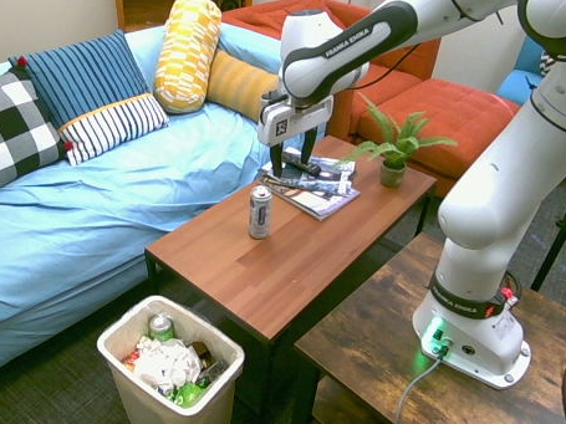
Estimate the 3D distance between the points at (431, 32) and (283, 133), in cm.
36.6
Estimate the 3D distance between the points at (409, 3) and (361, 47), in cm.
9.1
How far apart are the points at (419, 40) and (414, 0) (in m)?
0.059
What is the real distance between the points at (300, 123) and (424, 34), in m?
0.358
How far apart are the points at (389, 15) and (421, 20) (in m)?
0.044
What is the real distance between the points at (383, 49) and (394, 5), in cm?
6.2
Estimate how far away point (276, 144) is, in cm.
103.0
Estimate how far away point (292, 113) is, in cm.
100.8
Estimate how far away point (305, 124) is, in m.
1.053
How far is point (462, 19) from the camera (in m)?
0.702
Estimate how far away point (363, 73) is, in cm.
90.8
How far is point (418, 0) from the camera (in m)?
0.705
